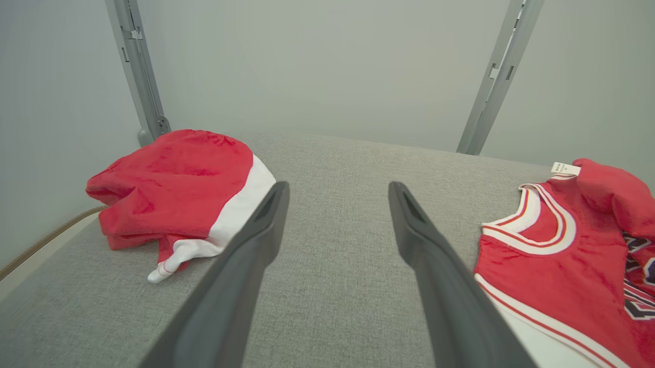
* **measured depth of the bunched garment at <179, 189>:** 0.247 meters
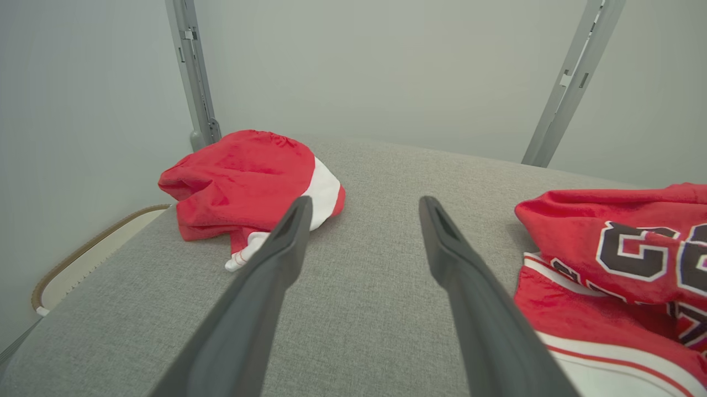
* **measured depth of the garment at <613, 275>:** 0.196 meters
